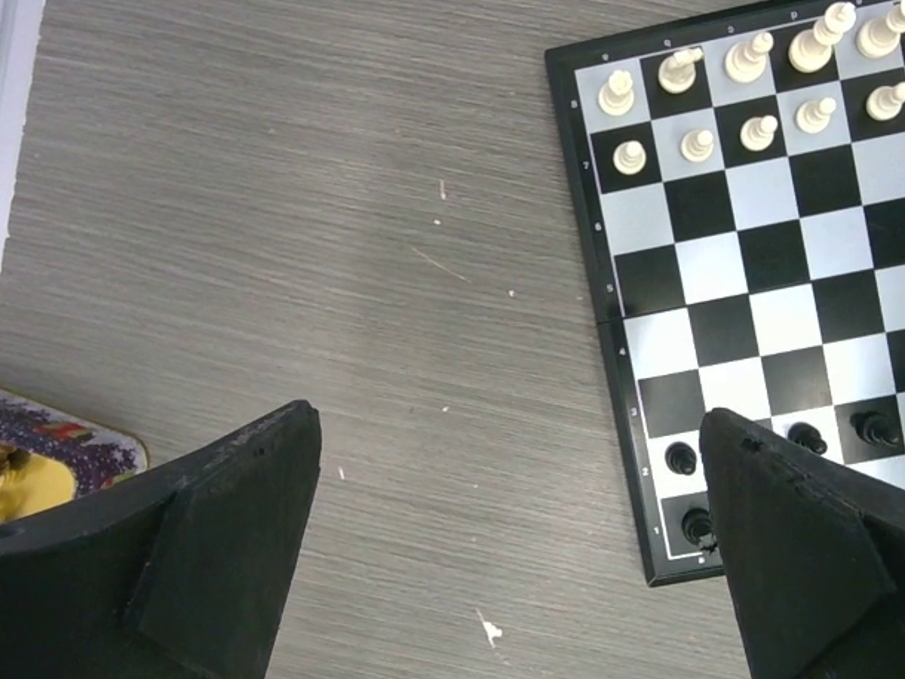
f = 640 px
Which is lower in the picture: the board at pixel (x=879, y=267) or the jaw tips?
the jaw tips
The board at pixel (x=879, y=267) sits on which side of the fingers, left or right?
right
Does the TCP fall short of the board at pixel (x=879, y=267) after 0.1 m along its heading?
yes
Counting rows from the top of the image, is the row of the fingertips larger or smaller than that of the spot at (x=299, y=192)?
larger
